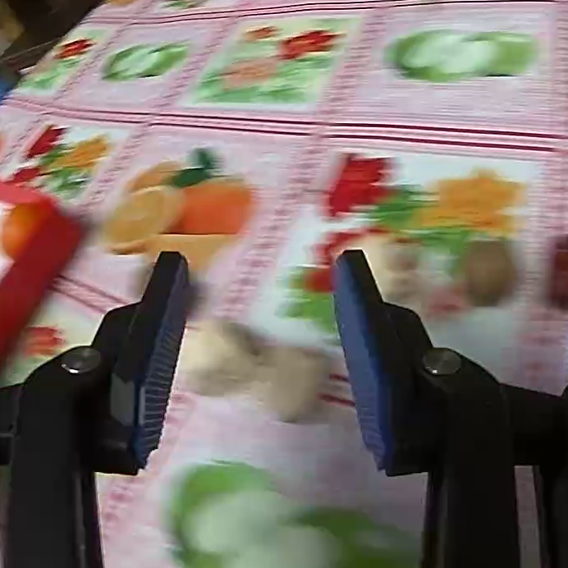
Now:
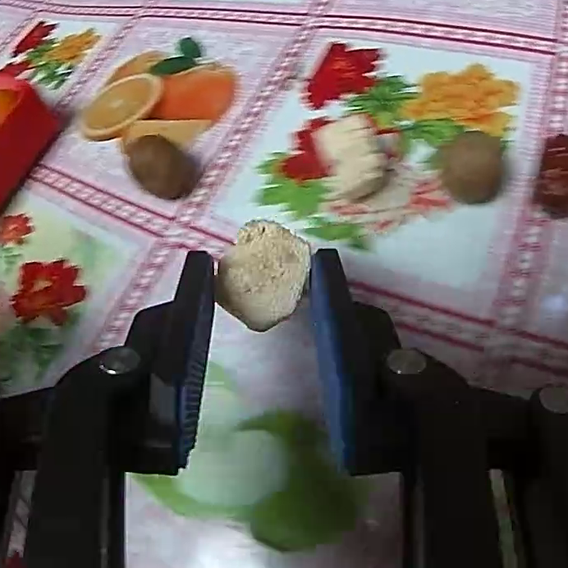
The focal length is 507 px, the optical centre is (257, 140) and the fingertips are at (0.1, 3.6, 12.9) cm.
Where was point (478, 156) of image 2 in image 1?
[495, 265]
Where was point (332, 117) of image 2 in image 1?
[351, 230]
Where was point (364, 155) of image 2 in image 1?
[390, 272]
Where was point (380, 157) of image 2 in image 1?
[400, 267]
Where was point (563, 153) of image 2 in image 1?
out of view
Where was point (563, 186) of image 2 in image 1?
out of view
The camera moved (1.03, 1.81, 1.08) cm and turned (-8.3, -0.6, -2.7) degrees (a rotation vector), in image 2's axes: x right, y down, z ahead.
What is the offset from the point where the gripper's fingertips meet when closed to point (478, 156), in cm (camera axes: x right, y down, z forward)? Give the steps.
In image 1: (495, 265)
Lens distortion: too large to triangulate
Estimated depth: about 14.4 cm
Right of the camera: about 6.8 cm
Down from the camera: about 0.5 cm
From the fingertips = (right, down, depth) - fingertips = (6.8, 0.5, 14.4) - (0.1, 3.6, 12.9) = (6.7, -3.1, 1.5) cm
Between the fingers? no
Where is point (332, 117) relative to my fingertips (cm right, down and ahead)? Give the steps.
In image 1: (351, 230)
Lens distortion: small
With the camera's turn undone = (351, 230) rotated by (8.3, 0.6, 2.7) degrees = (352, 160)
Parallax in y = 160 - 117 = 43 px
Pixels from centre = 160 - 140 = 20 px
Depth = (focal length * move down - pixels from centre * move ahead) / parallax = (507 * 1.81 - 20 * 1.08) / 43 = (917.67 - 21.6) / 43 = 896.07 / 43 = 20.8 cm
Right of the camera = (x - centre x) * depth / focal length = (332 - 257) * 20.8 / 507 = 3.1 cm
Down from the camera = (y - centre y) * depth / focal length = (117 - 140) * 20.8 / 507 = -0.9 cm
From the fingertips = (right, down, depth) - fingertips = (3.1, -0.9, 20.8) - (0.1, 3.6, 12.9) = (3.0, -4.5, 7.9) cm
Between the fingers? no
